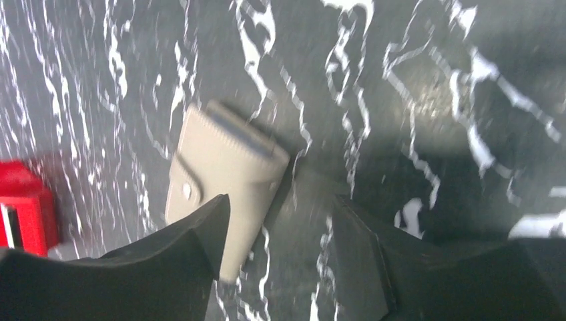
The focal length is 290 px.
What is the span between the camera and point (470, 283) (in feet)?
0.144

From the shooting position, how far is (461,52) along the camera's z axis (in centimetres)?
11.3

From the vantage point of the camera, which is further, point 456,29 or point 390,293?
point 456,29

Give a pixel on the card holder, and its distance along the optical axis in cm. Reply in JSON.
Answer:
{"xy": [223, 160], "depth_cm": 17.4}

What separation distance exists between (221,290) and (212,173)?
4.37 inches

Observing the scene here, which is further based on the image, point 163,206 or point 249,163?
point 163,206

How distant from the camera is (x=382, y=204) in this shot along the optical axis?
0.144 metres

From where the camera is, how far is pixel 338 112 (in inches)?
5.81

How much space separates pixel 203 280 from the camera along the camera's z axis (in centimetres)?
10.0

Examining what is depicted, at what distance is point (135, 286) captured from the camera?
0.055 m

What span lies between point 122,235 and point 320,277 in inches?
9.88

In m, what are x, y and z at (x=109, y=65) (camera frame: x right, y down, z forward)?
(-0.162, -0.091, 0.266)

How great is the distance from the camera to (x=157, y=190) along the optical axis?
26.1 centimetres

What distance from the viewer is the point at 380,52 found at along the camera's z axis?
0.428 ft

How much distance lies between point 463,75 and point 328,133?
6.5 cm

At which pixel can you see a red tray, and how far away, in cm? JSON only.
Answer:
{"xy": [20, 207], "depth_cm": 39.4}

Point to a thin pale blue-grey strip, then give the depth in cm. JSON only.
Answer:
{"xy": [239, 131], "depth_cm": 16.8}

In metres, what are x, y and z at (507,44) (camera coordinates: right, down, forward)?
(0.082, -0.044, 0.105)

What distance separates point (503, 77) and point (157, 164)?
9.58 inches

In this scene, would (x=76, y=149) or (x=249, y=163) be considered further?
(x=76, y=149)
